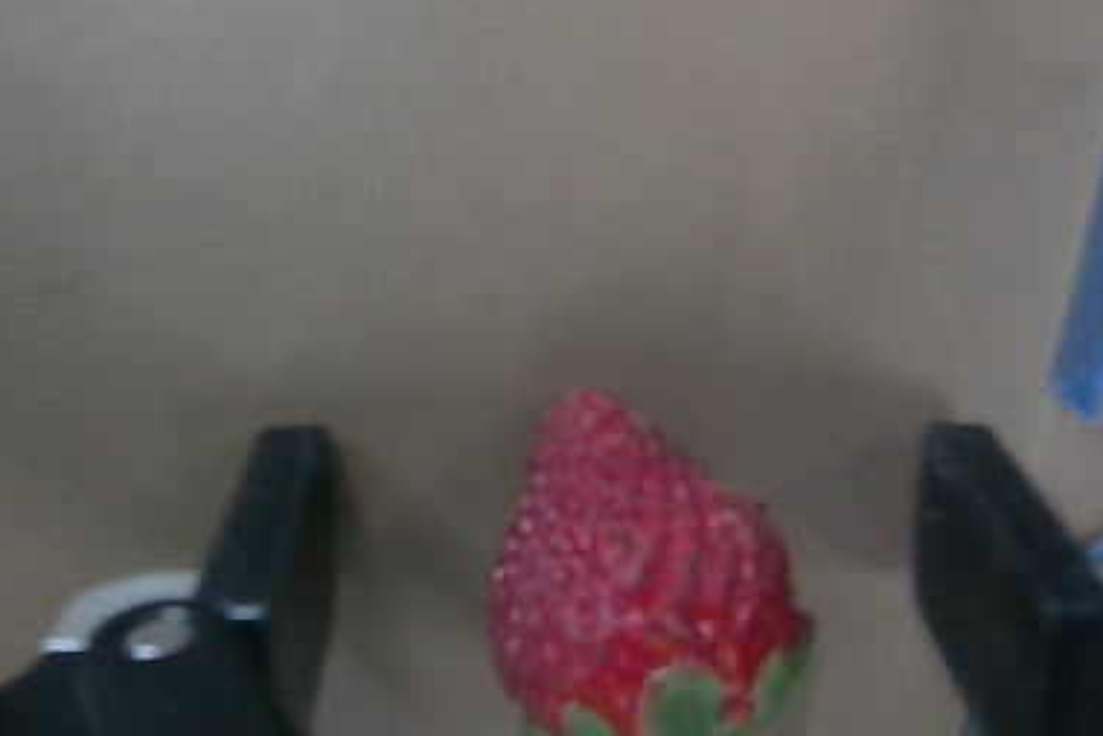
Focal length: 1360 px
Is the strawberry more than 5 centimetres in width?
no
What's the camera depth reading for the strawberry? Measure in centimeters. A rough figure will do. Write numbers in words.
twelve centimetres
